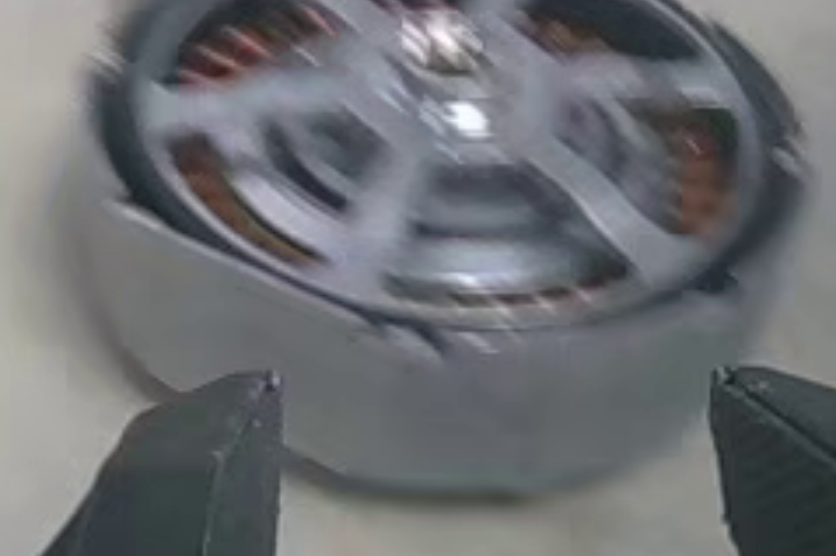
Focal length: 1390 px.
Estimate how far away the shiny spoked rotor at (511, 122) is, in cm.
17.8
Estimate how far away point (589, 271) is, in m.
0.16
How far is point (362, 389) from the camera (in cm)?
15.2
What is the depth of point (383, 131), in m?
0.17
